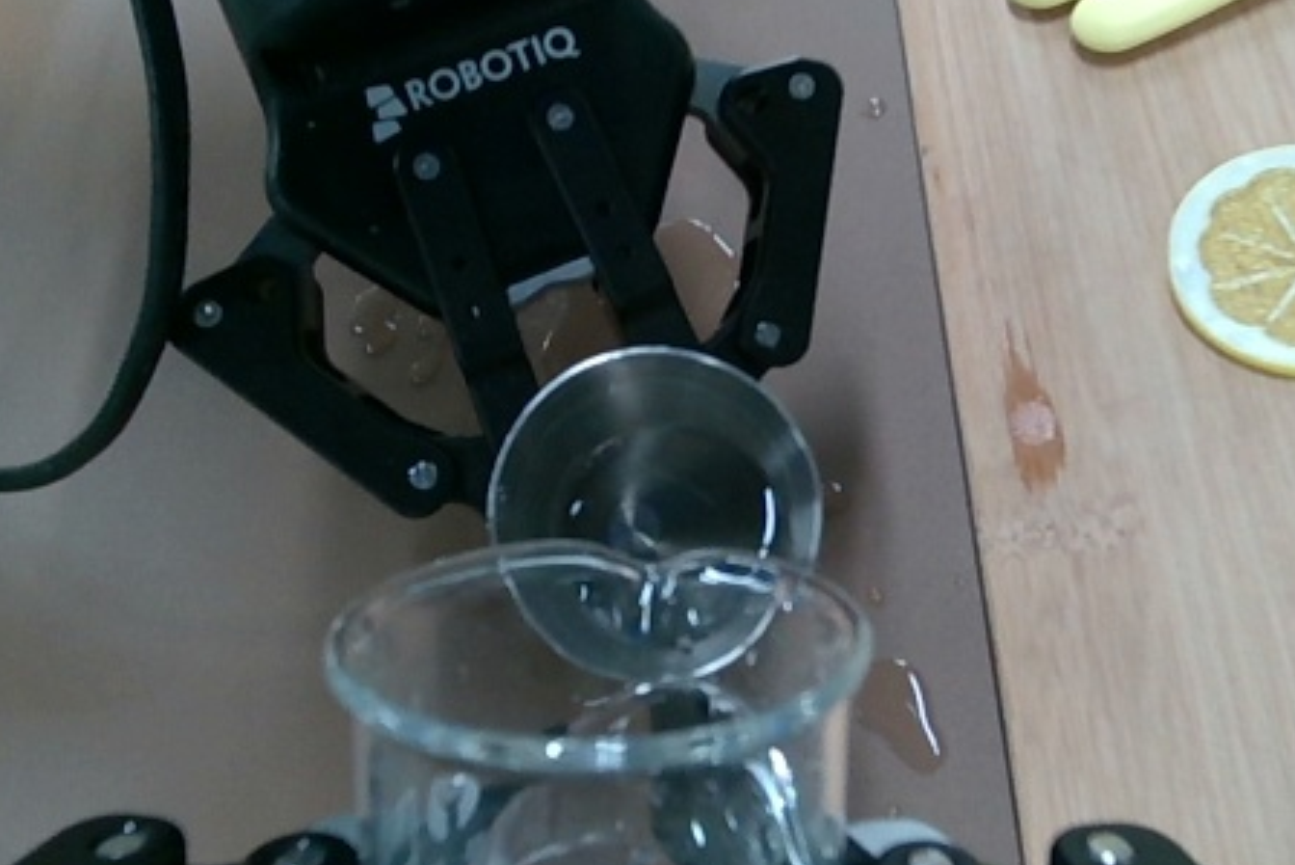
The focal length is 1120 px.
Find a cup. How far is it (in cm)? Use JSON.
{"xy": [602, 857], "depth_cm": 9.9}
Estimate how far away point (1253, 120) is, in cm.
27.3
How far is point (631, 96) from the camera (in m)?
0.19
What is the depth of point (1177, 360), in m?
0.25
